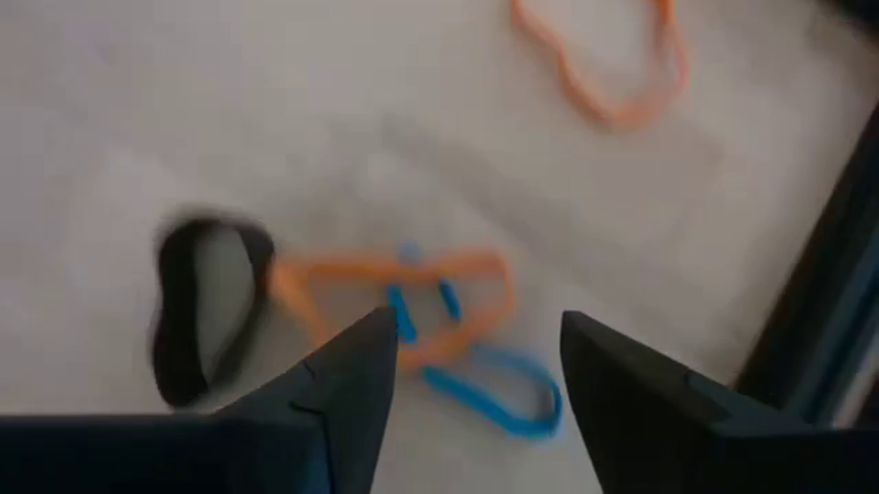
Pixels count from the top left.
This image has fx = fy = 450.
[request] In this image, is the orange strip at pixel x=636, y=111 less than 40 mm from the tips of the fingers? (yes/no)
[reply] No
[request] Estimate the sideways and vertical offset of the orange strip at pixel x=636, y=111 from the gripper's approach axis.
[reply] Right: 54 mm, up: 47 mm
